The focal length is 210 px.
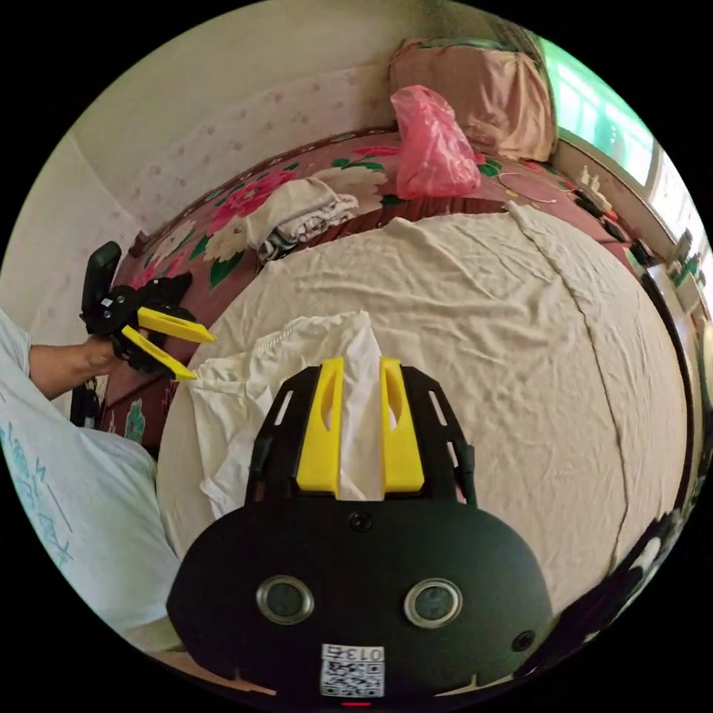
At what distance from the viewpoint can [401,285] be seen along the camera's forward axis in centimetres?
24.8

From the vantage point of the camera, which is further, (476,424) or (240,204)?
(240,204)

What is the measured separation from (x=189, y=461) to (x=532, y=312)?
1.670 ft

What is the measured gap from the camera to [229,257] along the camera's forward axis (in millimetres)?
510

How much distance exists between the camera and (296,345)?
247 mm

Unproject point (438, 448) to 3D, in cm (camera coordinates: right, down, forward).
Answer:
(2.9, 3.0, 6.9)

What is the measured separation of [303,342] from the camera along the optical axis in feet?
0.810

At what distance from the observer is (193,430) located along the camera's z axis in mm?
239

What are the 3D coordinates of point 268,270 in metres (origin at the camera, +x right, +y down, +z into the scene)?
(-0.148, -0.154, 0.306)

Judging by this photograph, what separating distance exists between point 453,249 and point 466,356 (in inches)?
6.41

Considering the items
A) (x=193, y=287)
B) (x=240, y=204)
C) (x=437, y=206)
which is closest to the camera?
(x=437, y=206)

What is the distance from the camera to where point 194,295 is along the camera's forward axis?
1.582 feet

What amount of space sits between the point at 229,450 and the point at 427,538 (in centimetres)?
26.0

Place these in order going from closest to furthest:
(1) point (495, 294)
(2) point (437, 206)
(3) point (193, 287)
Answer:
1. (1) point (495, 294)
2. (2) point (437, 206)
3. (3) point (193, 287)

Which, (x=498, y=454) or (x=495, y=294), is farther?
(x=495, y=294)

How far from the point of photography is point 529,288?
214mm

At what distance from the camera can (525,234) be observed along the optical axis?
0.807 feet

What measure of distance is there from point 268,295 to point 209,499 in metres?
0.302

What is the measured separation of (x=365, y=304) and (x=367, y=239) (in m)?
0.125

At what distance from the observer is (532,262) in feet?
0.742

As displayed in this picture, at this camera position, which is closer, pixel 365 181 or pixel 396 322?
pixel 396 322

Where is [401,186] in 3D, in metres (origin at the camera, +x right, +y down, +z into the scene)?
(0.112, -0.463, 0.421)

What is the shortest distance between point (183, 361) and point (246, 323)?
0.289 meters
